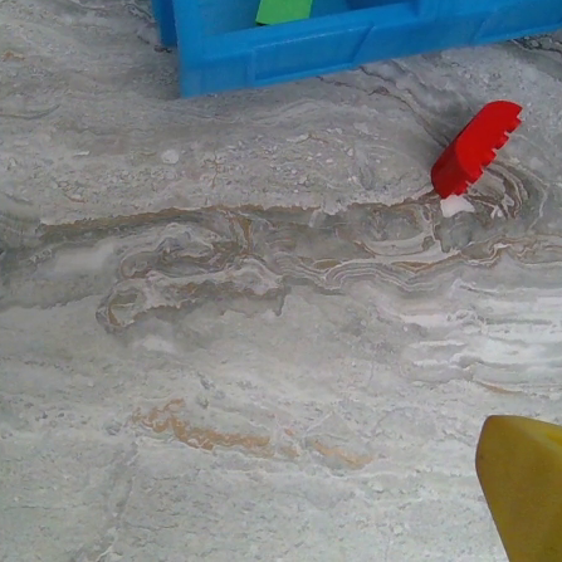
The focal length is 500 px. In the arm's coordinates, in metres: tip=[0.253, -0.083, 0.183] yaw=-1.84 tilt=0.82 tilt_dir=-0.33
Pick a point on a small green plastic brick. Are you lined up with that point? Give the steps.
Small green plastic brick: at (286, 1)
Where the gripper would land if lowered vertically: (204, 450)
Error right in the image ≈ 0.044 m
Error up in the image ≈ 0.260 m
Image right, in the arm's axes = (cos(yaw), sin(yaw)) = (cos(-1.84), sin(-1.84)) = (-0.266, -0.964)
Image up, in the arm's axes = (-sin(yaw), cos(yaw)) = (0.964, -0.266)
Move = error right × image right + error up × image up = 0.044 × (-0.266, -0.964) + 0.260 × (0.964, -0.266) = (0.239, -0.112) m
Target = tip + move = (0.253, -0.083) + (0.239, -0.112) = (0.492, -0.195) m
Length of the move = √(0.239² + (-0.112)²) = 0.264 m
Lined up (within 0.02 m)? 0.264 ≥ 0.02, so no
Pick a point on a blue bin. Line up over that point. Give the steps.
Blue bin: at (392, 8)
Where the gripper would land if lowered vertically: (204, 450)
Error right in the image ≈ 0.101 m
Error up in the image ≈ 0.234 m
Image right, in the arm's axes = (cos(yaw), sin(yaw)) = (cos(-1.84), sin(-1.84)) = (-0.266, -0.964)
Image up, in the arm's axes = (-sin(yaw), cos(yaw)) = (0.964, -0.266)
Move = error right × image right + error up × image up = 0.101 × (-0.266, -0.964) + 0.234 × (0.964, -0.266) = (0.199, -0.160) m
Target = tip + move = (0.253, -0.083) + (0.199, -0.160) = (0.452, -0.243) m
Length of the move = √(0.199² + (-0.160)²) = 0.255 m
Lined up to begin with (within 0.02 m)? 0.255 ≥ 0.02, so no
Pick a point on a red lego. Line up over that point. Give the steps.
Red lego: at (462, 165)
Where the gripper would land if lowered vertically: (204, 450)
Error right in the image ≈ 0.144 m
Error up in the image ≈ 0.153 m
Image right, in the arm's axes = (cos(yaw), sin(yaw)) = (cos(-1.84), sin(-1.84)) = (-0.266, -0.964)
Image up, in the arm's axes = (-sin(yaw), cos(yaw)) = (0.964, -0.266)
Move = error right × image right + error up × image up = 0.144 × (-0.266, -0.964) + 0.153 × (0.964, -0.266) = (0.109, -0.180) m
Target = tip + move = (0.253, -0.083) + (0.109, -0.180) = (0.362, -0.263) m
Length of the move = √(0.109² + (-0.180)²) = 0.210 m
Lined up to begin with (within 0.02 m)? 0.210 ≥ 0.02, so no
